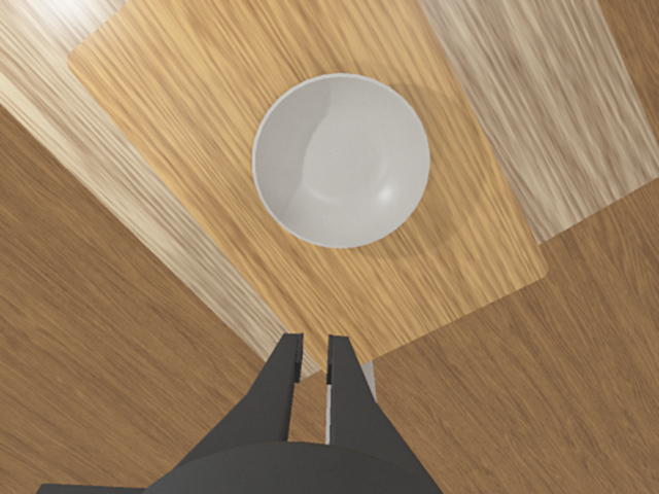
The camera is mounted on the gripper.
How deep is the bowl at 341,161 relative to the fingertips, in the gripper's pointing direction? Give it in centimeters.
31.5
How deep is the spot at 136,62 relative to the fingertips, in the gripper's pointing direction? Give it in centimeters.
31.9
How deep is the spot at 403,313 relative to the fingertips, in the gripper's pointing direction? Give it in centimeters.
31.8
How deep is the spot at 26,48 relative to the fingertips, in the gripper's pointing direction? Give it in centimeters.
31.9
Which way to the bowl at 341,161 from the tool tip, left or right?
right
How far left/right must the TCP travel to sit in line with the spot at 403,313? Give it in centimeters.
9.0 to the right
Give me the in-plane correction for aiming the gripper at the spot at 26,48. Give it in centimeters.
29.4 to the left and 9.1 up
How much should the claw move across and up or down to aim at the spot at 136,62? Give it in centimeters.
18.9 to the left and 7.9 up
